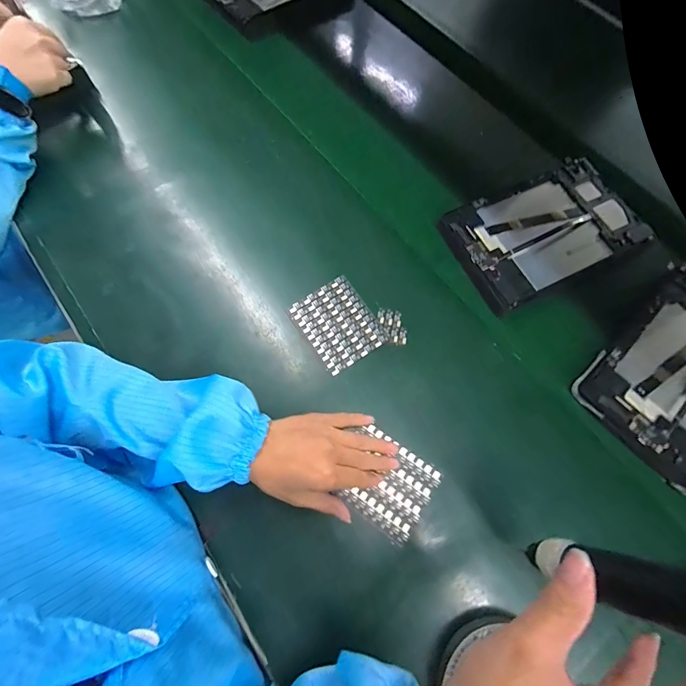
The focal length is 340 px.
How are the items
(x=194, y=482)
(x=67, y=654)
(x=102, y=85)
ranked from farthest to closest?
(x=102, y=85), (x=194, y=482), (x=67, y=654)

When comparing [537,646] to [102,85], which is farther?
[102,85]

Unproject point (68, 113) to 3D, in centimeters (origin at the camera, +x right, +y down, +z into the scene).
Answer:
(-40.9, -34.2, 51.3)

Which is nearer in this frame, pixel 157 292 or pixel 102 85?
pixel 157 292

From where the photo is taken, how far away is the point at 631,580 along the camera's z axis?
0.205 meters

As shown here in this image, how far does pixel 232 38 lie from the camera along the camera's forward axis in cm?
58.5

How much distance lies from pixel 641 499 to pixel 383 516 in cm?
24.8

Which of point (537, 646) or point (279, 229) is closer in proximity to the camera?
point (537, 646)

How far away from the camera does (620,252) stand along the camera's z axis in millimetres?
434

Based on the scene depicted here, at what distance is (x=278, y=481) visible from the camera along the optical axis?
30.6cm

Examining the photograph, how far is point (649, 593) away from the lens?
0.642ft

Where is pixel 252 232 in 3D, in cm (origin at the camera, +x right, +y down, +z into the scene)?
(-14.7, -17.9, 55.8)

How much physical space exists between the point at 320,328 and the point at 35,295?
580 mm

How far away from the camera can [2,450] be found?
0.674 ft

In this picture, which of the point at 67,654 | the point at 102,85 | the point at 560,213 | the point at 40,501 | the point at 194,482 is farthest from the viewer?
the point at 102,85

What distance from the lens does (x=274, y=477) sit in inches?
12.01

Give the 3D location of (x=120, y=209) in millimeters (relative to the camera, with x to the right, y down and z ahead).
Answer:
(-297, -178, 460)

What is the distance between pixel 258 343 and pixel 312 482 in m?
0.171

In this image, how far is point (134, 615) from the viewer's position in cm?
21.7

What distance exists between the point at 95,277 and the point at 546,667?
53.1cm

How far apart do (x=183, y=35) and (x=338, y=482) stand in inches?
29.39

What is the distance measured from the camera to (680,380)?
37.8cm

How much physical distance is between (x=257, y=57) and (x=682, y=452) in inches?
32.53
